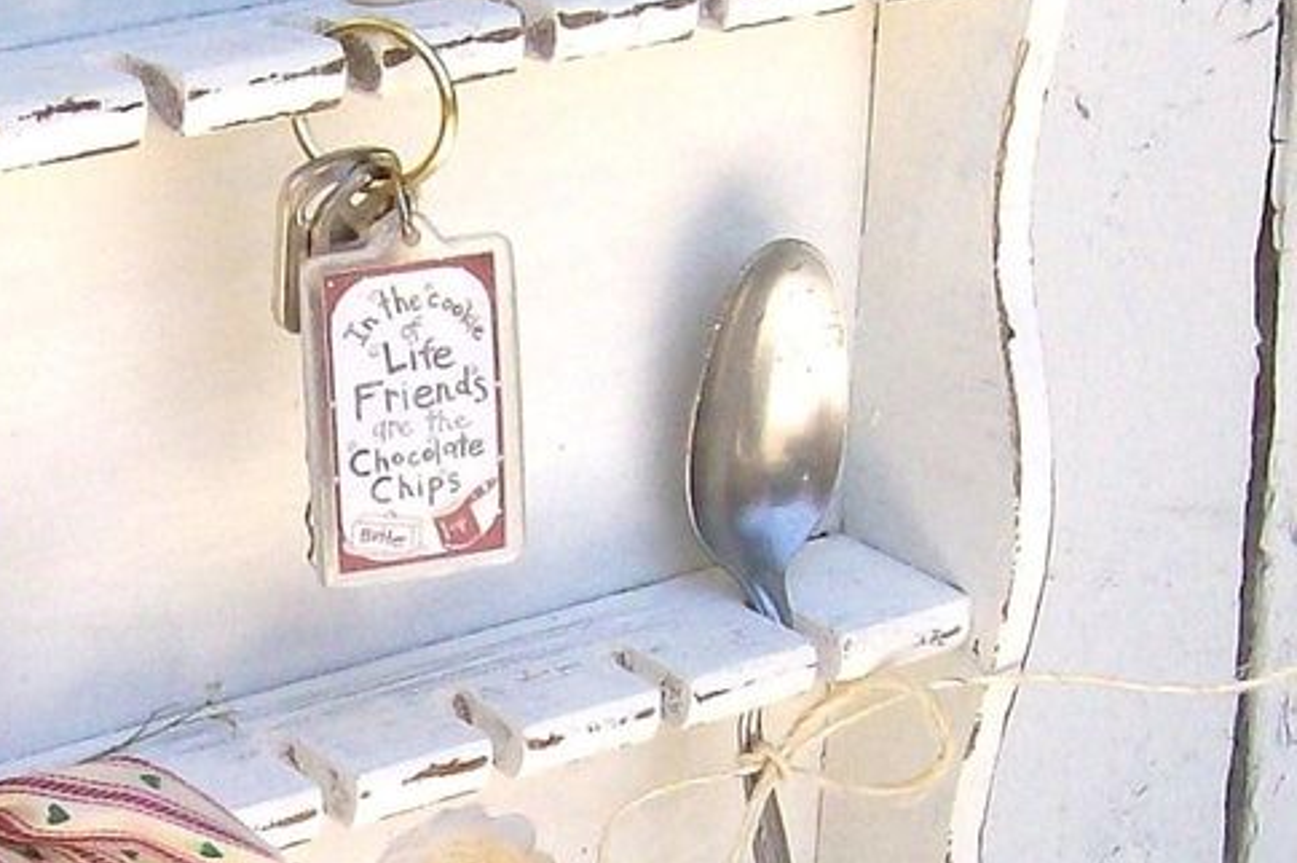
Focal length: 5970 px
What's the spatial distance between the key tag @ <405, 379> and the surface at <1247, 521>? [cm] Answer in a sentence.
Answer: The 3D distance between the key tag @ <405, 379> and the surface at <1247, 521> comes to 33.1cm.
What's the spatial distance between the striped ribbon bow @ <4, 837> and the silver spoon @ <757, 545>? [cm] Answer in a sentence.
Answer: The 3D distance between the striped ribbon bow @ <4, 837> and the silver spoon @ <757, 545> comes to 17.9cm.
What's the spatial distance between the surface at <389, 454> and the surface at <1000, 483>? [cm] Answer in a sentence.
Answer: The 3D distance between the surface at <389, 454> and the surface at <1000, 483> comes to 15.0cm.
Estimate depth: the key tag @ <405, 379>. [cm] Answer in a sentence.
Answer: The camera sees the key tag @ <405, 379> at a depth of 93.6cm.
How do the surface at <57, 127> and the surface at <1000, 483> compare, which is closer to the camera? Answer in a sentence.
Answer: Of the surface at <57, 127> and the surface at <1000, 483>, the shallower in depth is the surface at <57, 127>.
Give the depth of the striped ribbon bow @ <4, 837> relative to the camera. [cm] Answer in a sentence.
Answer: Relative to the camera, the striped ribbon bow @ <4, 837> sits at a depth of 91.1cm.
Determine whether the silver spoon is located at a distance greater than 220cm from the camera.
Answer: No.
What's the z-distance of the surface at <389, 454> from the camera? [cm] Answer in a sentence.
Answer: The distance between the lens and the surface at <389, 454> is 93.6cm.
